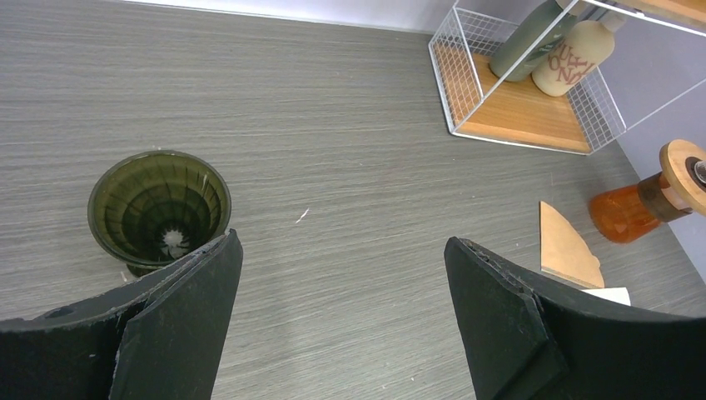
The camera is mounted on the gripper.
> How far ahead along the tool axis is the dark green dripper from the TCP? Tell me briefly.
0.138 meters or so.
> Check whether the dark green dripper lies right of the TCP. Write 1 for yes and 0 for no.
0
